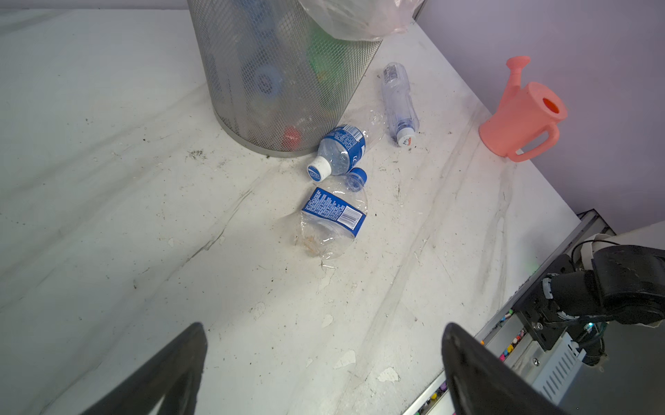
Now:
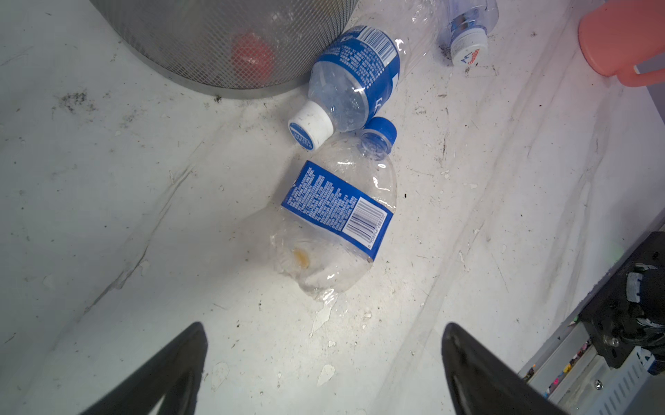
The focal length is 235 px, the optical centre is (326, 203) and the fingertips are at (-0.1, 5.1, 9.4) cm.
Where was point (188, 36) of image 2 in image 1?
[265, 124]
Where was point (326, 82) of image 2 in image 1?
[327, 148]
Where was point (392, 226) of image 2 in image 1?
[368, 231]
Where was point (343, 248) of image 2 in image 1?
[338, 233]
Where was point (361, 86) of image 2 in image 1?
[345, 150]
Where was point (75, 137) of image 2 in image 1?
[194, 170]
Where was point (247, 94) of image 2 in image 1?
[284, 155]
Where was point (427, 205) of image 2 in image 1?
[390, 221]
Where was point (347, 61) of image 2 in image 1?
[338, 138]
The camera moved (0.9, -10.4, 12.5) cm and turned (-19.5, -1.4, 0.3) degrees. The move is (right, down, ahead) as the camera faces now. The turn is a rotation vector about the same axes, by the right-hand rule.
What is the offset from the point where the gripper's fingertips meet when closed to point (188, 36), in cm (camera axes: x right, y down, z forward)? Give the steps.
Same point in image 1: (265, 124)
Lens distortion: small
With the camera's turn undone = (265, 124) rotated by (19.5, 1.4, -0.3) degrees = (259, 20)
Shift in x = 259 - 188 = 71 px
Pixels from centre = 259 - 326 = -67 px
Depth = (focal length · move right - pixels from centre · move ahead) / shift = (235 · 0.9 - (-67) · 12.5) / 71 = (211.5 - (-837.5)) / 71 = 1049 / 71 = 14.8 cm
Right of the camera ≈ -8.7 cm
Down from the camera ≈ -9.9 cm
Offset = (right, down, depth) - fingertips = (-8.7, -9.9, 14.8) - (-0.1, 5.1, 9.4) = (-8.6, -15.0, 5.4) cm
Between the fingers? no
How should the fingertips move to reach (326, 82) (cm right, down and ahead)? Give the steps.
Same point in image 1: (327, 148)
Lens distortion: small
With the camera's turn undone = (327, 148) rotated by (19.5, 1.4, -0.3) degrees = (333, 52)
Shift in y = 52 - 82 = -30 px
Pixels from centre = 52 - 203 = -151 px
Depth = (focal length · move down - pixels from centre · move ahead) / shift = (235 · (-10.4) - (-151) · 12.5) / (-30) = (-2444 - (-1887.5)) / (-30) = -556.5 / (-30) = 18.6 cm
Right of the camera ≈ 0.0 cm
Down from the camera ≈ -9.0 cm
Offset = (right, down, depth) - fingertips = (0.0, -9.0, 18.6) - (-0.1, 5.1, 9.4) = (0.1, -14.1, 9.2) cm
Between the fingers? no
